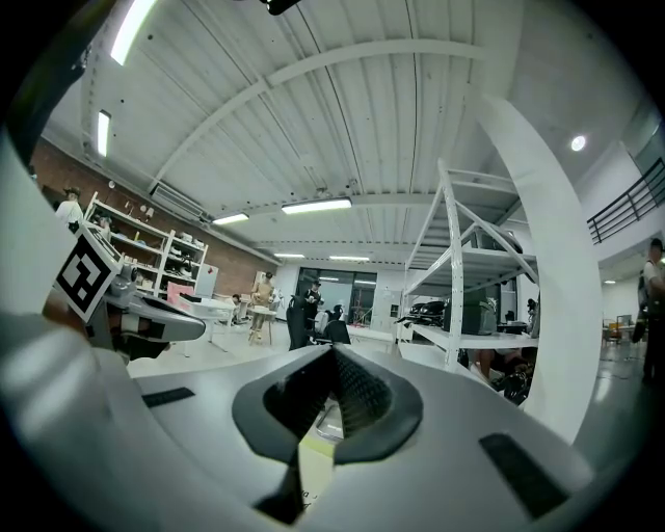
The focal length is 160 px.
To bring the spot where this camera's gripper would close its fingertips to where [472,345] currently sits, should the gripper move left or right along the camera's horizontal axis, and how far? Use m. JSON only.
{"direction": "right", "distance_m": 0.569}

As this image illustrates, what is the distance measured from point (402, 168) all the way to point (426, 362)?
230.9cm

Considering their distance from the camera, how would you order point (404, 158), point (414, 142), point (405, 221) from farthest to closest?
point (405, 221), point (404, 158), point (414, 142)

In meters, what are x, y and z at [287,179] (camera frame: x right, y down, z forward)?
(-0.755, -1.443, 2.278)

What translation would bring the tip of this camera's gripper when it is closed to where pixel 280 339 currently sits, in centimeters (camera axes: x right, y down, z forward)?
(-136.9, 174.0, 358.0)

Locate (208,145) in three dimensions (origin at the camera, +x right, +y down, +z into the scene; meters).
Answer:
(-1.824, -1.782, 1.562)

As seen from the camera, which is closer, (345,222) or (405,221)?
(405,221)

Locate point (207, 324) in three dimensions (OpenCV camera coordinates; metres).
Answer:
(-3.074, 1.357, 3.087)

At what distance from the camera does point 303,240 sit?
15.603ft

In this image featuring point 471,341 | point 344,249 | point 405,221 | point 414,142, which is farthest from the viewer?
point 344,249

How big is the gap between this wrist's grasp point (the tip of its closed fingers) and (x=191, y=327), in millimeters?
176

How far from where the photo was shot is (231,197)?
2859mm

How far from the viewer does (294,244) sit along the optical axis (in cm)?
500.8

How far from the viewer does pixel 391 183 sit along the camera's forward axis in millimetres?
2053

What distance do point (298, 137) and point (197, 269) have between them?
157.82 inches

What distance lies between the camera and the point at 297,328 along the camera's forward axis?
1.648 m

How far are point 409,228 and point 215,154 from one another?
12.430 feet

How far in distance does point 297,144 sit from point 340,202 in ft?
3.074

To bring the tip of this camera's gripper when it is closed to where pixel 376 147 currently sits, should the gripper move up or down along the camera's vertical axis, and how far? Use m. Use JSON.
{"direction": "up", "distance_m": 1.472}

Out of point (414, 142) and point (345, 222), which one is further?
point (345, 222)

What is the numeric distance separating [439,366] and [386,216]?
8.458 ft

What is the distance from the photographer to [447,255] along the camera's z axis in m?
0.679

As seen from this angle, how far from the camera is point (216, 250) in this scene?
433.8cm

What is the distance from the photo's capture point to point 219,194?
275.9 centimetres

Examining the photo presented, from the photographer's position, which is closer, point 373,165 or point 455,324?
point 455,324

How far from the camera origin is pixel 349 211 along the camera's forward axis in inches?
115.90

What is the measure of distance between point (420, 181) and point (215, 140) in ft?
9.566
